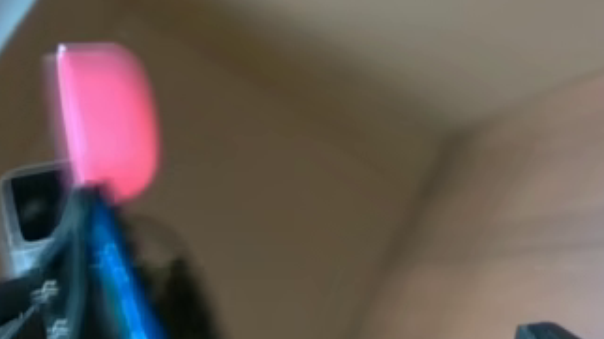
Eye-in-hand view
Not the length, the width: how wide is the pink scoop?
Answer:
3.8 cm
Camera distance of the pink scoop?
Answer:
24.5 cm
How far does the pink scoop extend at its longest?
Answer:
6.6 cm
